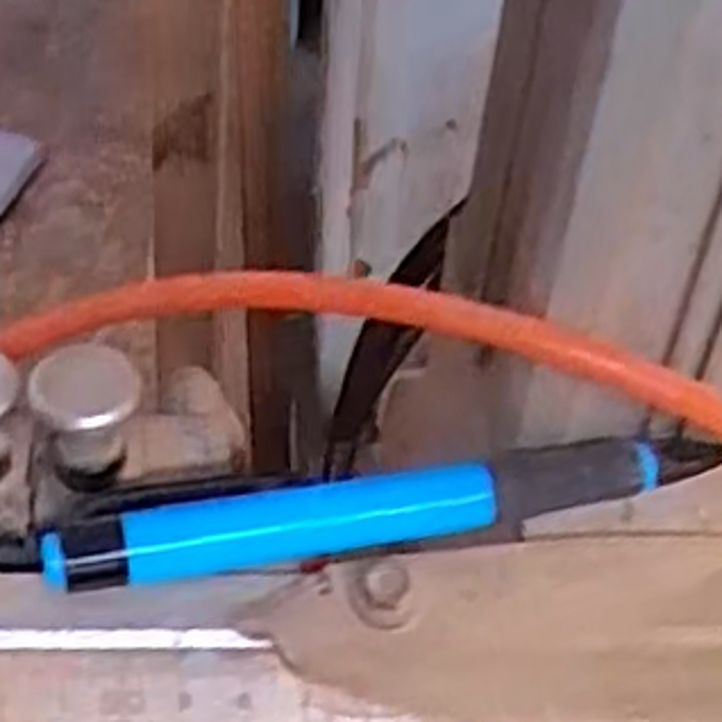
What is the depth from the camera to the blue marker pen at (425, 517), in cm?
23.9
